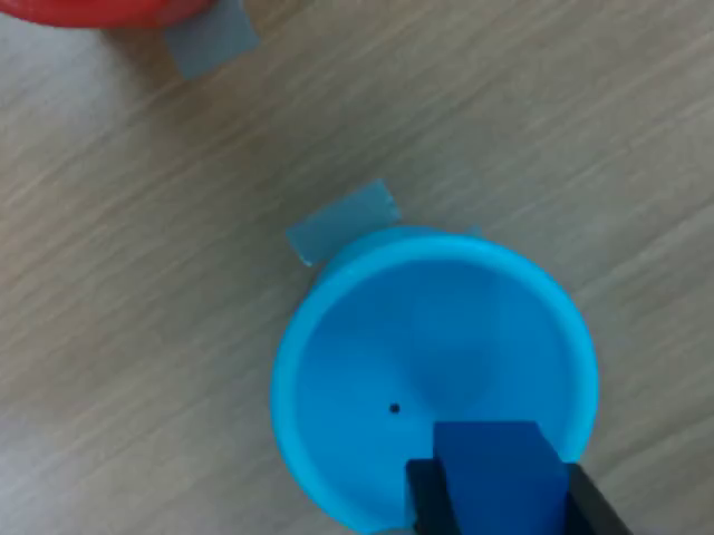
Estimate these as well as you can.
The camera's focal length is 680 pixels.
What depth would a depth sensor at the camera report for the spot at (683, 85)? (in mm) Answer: 265
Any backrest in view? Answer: No.
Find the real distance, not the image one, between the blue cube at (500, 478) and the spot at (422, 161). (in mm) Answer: 150
